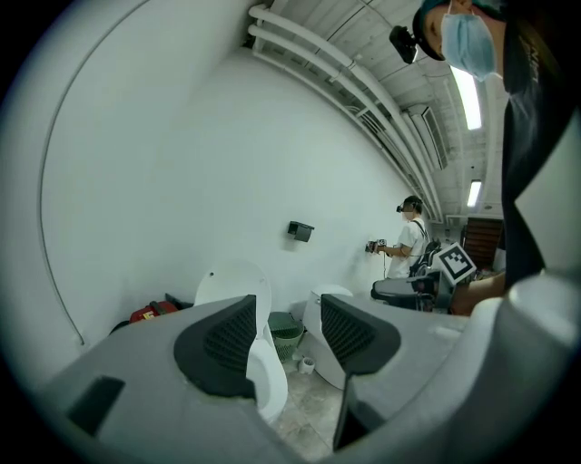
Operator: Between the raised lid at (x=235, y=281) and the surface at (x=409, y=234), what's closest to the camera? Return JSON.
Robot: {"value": "raised lid at (x=235, y=281)"}
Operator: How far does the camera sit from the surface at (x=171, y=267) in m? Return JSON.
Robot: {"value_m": 0.723}
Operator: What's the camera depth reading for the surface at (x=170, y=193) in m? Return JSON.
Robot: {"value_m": 0.697}
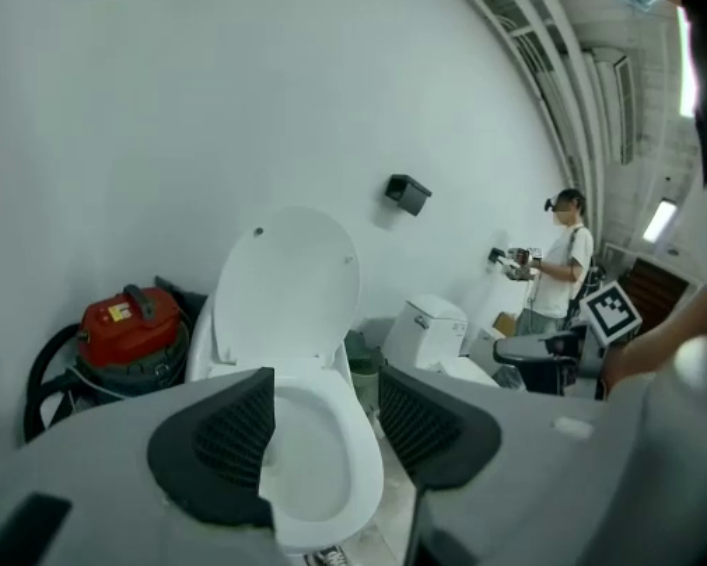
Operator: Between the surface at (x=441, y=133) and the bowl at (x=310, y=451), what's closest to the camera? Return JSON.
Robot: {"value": "bowl at (x=310, y=451)"}
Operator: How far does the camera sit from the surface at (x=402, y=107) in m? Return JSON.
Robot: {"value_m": 0.771}
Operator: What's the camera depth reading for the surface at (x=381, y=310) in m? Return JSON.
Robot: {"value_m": 1.210}
